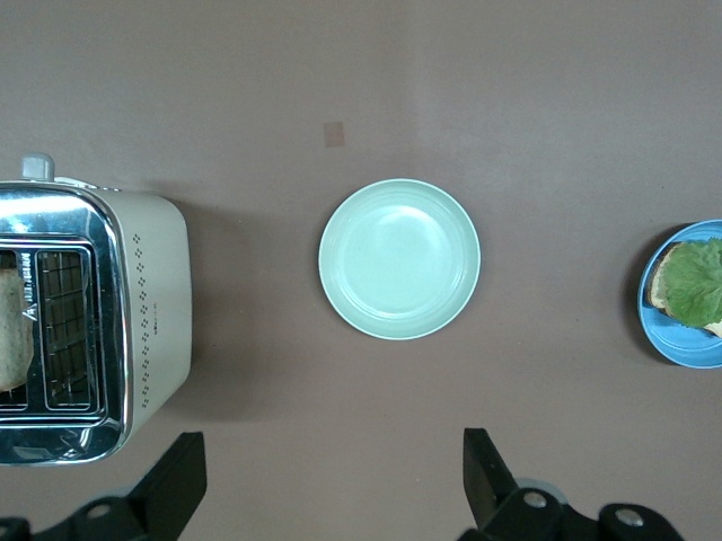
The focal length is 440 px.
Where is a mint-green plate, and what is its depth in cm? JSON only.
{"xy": [399, 254], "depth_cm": 55.2}
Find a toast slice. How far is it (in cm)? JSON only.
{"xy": [656, 290], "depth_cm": 56.2}
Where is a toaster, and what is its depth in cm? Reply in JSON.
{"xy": [96, 265], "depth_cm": 36.2}
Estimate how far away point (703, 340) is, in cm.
58.8
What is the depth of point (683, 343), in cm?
58.5
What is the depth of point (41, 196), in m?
0.351
